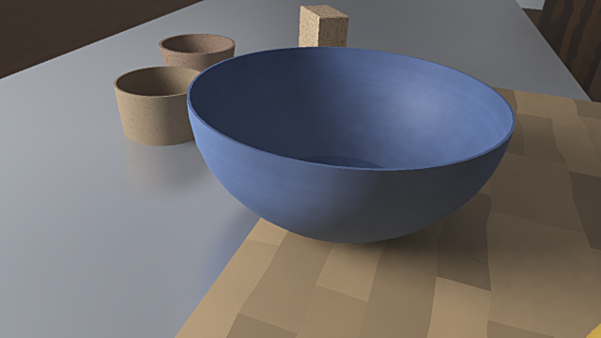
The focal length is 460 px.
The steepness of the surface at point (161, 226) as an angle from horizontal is 0°.
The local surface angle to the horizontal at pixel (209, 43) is 81°.
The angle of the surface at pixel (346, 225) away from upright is 27°.
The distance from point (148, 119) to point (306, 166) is 18 centimetres.
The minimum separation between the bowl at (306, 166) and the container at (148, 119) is 5 centimetres.
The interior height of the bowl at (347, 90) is 6 centimetres.
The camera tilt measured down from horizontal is 30°.
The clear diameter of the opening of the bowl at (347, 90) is 16 centimetres.
